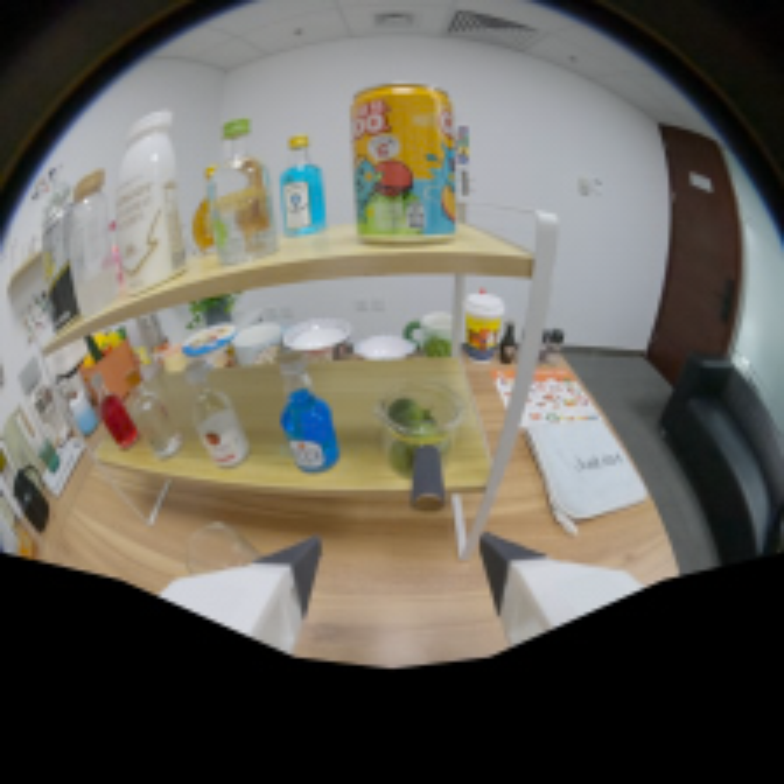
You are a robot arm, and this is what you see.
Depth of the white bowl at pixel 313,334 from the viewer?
0.655 m or so.
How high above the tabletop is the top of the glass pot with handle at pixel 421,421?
It reaches 0.214 m.
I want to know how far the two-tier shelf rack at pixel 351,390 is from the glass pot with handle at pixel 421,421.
approx 0.140 m
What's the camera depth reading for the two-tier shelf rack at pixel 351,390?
About 0.337 m.
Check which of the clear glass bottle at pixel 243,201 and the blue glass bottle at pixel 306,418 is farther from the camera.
The blue glass bottle is the more distant one.
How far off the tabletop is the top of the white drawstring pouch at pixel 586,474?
Its top is 0.021 m up.
